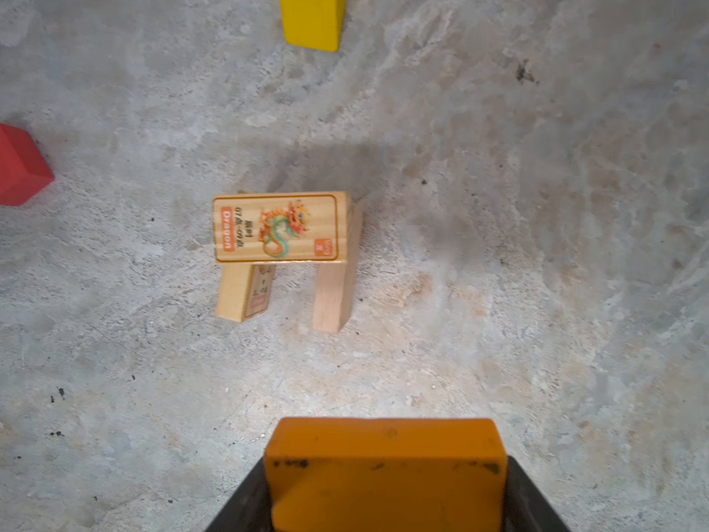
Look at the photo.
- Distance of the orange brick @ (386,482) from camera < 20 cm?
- yes
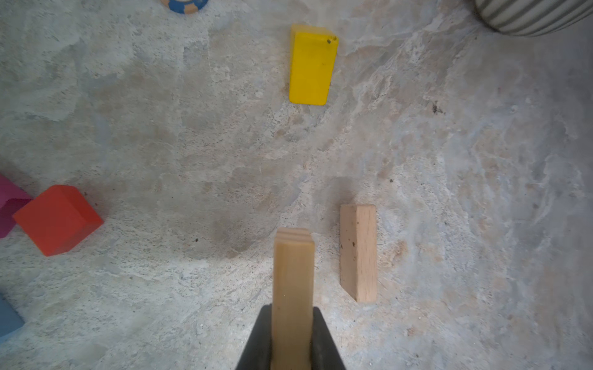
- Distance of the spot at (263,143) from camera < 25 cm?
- yes
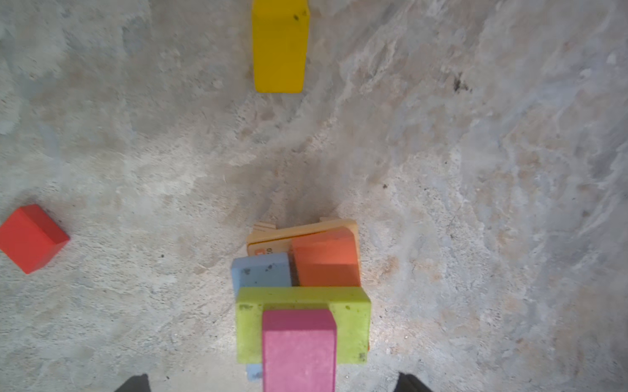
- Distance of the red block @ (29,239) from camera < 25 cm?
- yes
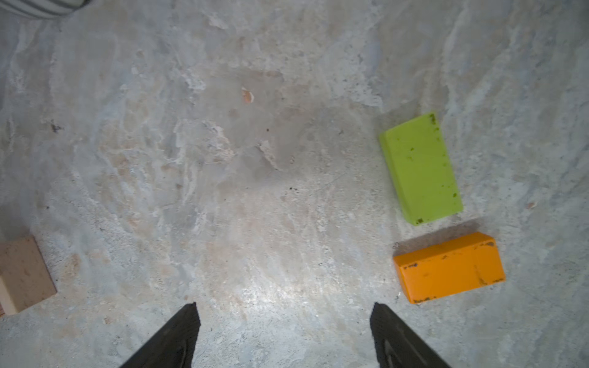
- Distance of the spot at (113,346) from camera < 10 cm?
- no
